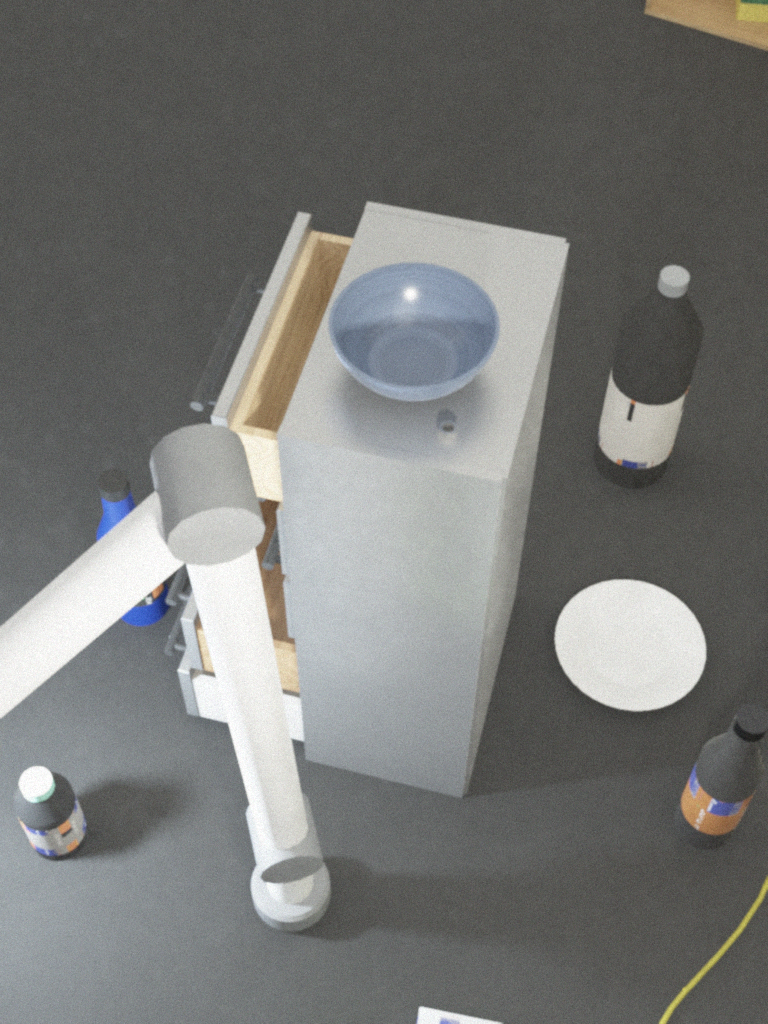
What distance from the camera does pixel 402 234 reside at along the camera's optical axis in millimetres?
1167

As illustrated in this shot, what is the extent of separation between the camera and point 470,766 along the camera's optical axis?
1.430 metres

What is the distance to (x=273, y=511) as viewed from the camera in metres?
1.531

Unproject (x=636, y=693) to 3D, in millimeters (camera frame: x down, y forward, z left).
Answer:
(194, 1531, -270)

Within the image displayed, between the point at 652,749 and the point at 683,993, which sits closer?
the point at 683,993

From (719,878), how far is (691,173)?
1.034 meters

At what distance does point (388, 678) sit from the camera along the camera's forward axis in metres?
1.304

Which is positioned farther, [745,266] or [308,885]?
[745,266]

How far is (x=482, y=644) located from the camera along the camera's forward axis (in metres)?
1.222

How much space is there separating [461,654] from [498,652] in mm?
271

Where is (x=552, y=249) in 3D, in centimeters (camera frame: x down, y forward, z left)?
(-21.2, 115.8, -13.6)

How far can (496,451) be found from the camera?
1040 mm

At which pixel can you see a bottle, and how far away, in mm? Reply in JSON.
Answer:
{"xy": [649, 383], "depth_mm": 1544}

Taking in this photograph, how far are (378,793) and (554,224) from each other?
86.9 centimetres

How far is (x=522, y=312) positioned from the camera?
1.118m

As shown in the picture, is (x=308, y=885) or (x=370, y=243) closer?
(x=370, y=243)

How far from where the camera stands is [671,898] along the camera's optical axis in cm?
141.2

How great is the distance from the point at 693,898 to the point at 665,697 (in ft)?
0.706
